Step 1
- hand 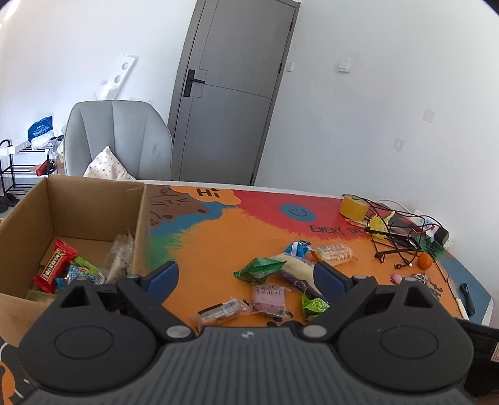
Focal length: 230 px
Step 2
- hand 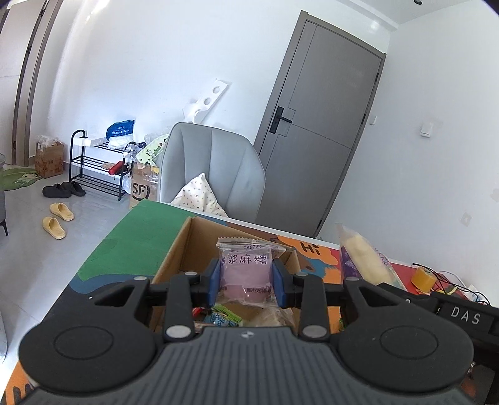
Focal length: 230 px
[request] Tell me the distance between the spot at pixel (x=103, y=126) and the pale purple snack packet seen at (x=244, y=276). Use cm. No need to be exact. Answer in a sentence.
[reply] From the spot at pixel (x=103, y=126) to the pale purple snack packet seen at (x=244, y=276) it is 217 cm.
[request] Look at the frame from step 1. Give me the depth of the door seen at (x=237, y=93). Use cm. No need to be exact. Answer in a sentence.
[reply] From the lens, the door seen at (x=237, y=93) is about 172 cm away.
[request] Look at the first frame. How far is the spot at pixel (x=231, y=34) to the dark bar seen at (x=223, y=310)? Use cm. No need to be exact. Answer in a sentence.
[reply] Taking depth into account, the spot at pixel (x=231, y=34) and the dark bar seen at (x=223, y=310) are 191 cm apart.
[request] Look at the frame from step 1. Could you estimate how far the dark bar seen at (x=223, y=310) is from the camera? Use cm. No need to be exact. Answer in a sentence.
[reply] As far as I can tell, the dark bar seen at (x=223, y=310) is 23 cm from the camera.
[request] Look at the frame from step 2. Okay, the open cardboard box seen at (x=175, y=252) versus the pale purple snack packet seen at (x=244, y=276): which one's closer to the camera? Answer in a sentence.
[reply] The open cardboard box seen at (x=175, y=252) and the pale purple snack packet seen at (x=244, y=276) differ in depth, and the closer of them is the pale purple snack packet.
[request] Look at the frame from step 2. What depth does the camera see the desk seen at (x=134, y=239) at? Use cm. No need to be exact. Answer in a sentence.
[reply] From the lens, the desk seen at (x=134, y=239) is about 36 cm away.
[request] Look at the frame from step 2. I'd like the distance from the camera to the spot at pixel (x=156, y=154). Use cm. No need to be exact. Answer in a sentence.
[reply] The distance between the lens and the spot at pixel (x=156, y=154) is 149 cm.
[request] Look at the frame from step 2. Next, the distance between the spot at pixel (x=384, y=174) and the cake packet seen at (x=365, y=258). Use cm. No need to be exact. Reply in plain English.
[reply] Straight-line distance, the spot at pixel (x=384, y=174) to the cake packet seen at (x=365, y=258): 148 cm.
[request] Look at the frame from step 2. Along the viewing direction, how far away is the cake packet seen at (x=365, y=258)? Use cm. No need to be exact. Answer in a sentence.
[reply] The cake packet seen at (x=365, y=258) appears at a camera distance of 18 cm.
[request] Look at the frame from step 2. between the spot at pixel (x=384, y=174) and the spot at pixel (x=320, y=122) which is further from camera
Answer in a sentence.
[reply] When the spot at pixel (x=384, y=174) and the spot at pixel (x=320, y=122) are compared by camera distance, the farther is the spot at pixel (x=320, y=122).
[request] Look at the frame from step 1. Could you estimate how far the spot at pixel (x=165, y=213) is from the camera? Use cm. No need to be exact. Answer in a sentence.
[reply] The distance between the lens and the spot at pixel (x=165, y=213) is 40 cm.
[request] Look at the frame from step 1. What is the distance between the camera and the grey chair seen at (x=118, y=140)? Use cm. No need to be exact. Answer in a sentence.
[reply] Seen from the camera, the grey chair seen at (x=118, y=140) lies at a depth of 77 cm.
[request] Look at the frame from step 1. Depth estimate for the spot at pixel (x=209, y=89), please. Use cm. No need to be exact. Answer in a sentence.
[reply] From the lens, the spot at pixel (x=209, y=89) is about 164 cm away.
